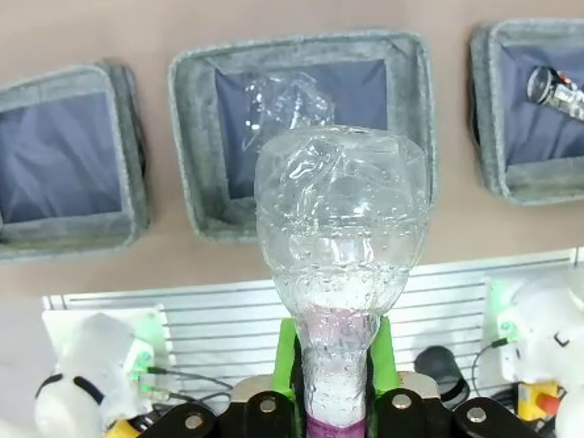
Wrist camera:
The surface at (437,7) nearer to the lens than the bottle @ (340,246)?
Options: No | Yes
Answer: No
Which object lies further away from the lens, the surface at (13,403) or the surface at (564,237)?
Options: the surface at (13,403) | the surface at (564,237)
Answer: the surface at (13,403)
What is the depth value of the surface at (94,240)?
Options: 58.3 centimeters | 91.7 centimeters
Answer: 58.3 centimeters
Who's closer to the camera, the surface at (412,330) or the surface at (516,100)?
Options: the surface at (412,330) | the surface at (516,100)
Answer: the surface at (516,100)
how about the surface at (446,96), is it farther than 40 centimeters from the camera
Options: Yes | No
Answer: Yes
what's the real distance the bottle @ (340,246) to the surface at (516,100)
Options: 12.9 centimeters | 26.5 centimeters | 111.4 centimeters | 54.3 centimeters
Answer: 54.3 centimeters
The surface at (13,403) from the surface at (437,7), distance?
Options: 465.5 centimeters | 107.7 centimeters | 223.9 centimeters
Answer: 223.9 centimeters
